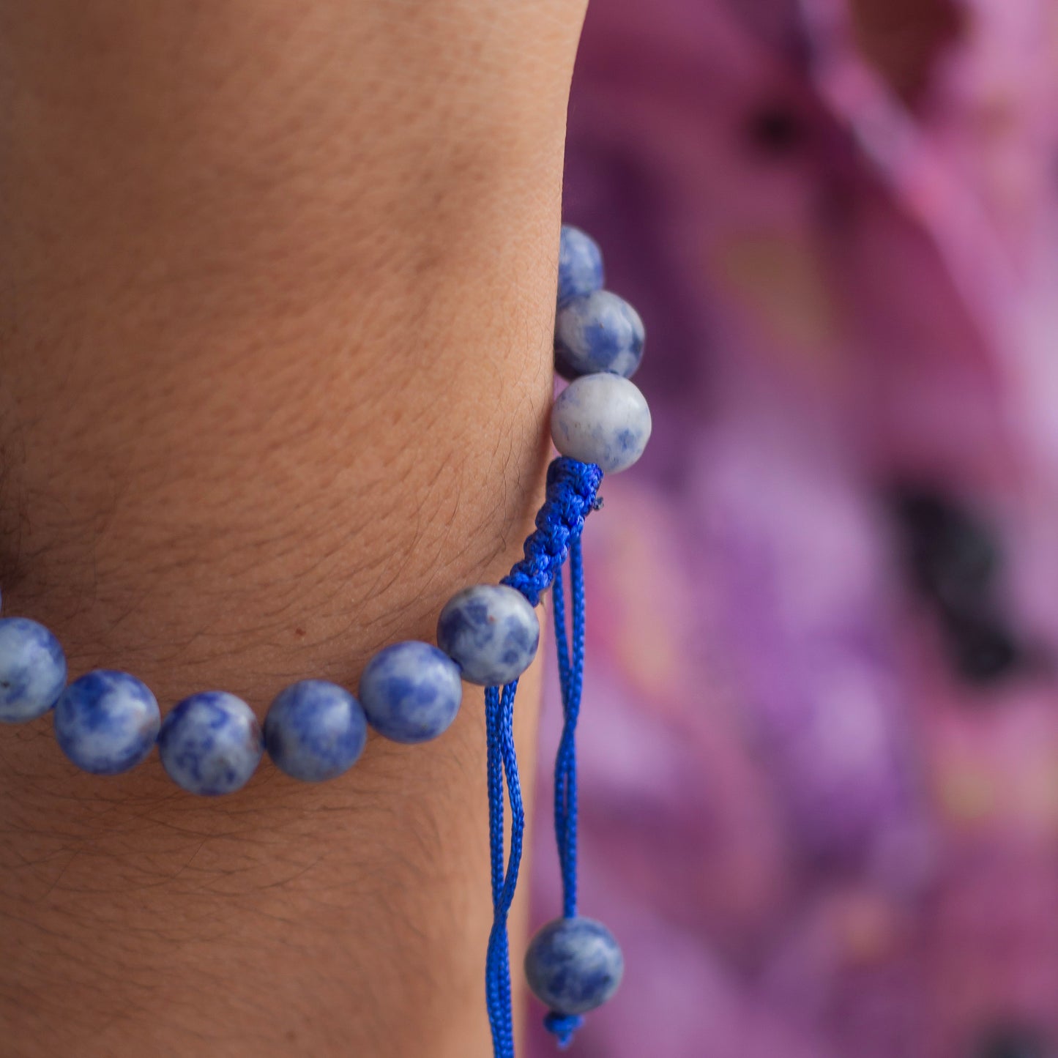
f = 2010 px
Query: To pick up the dangling end bead @ (573,968), how wide is it across? In m, please.
Result: 0.008 metres
Query: To pick up the macrame knot @ (556,525), how wide is it across? In m, please.
Result: 0.004 metres
Query: Tell me how long the blue braided cord @ (570,748) is, end to end. In m, please.
Result: 0.043 metres
